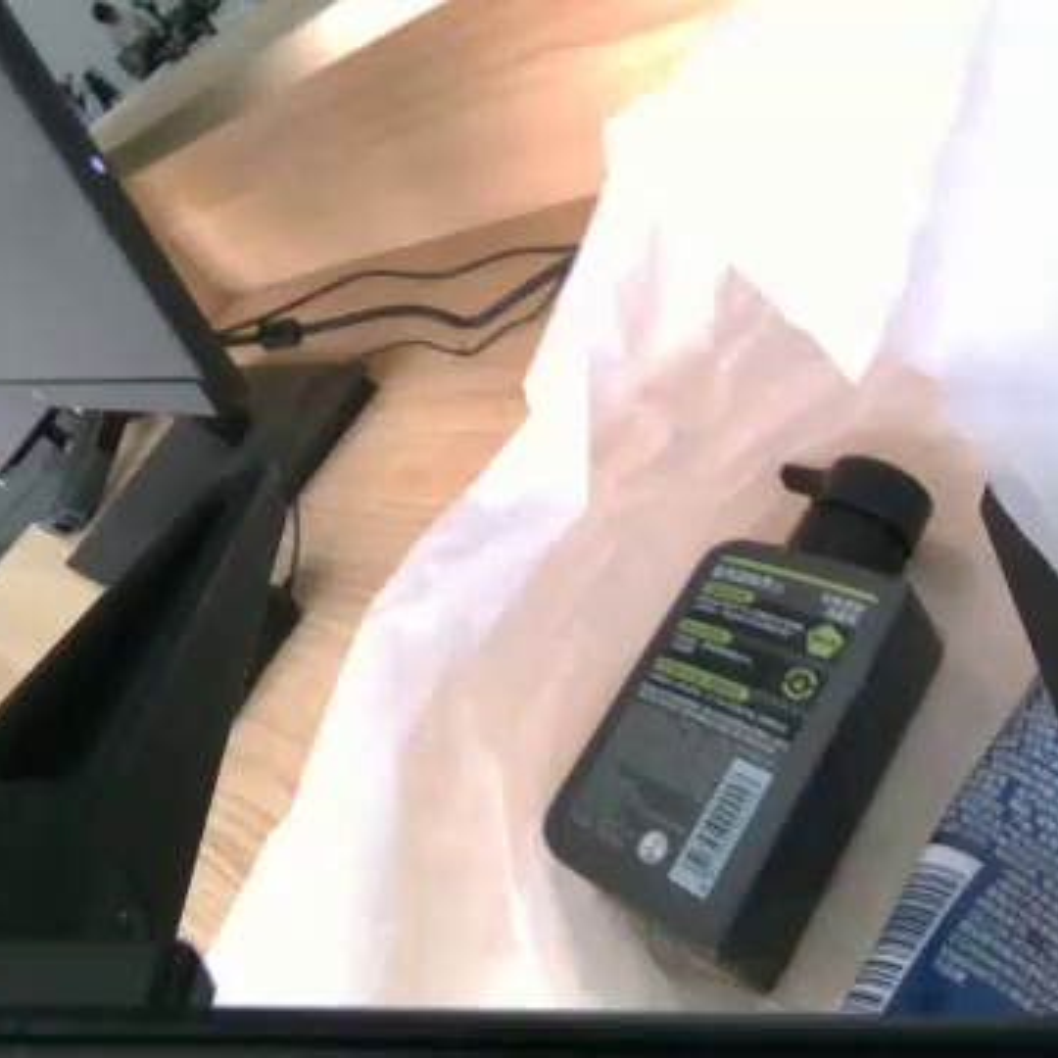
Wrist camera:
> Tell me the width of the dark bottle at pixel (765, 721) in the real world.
Approximately 7.0 centimetres.
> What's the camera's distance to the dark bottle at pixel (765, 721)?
It's about 24.1 centimetres away.
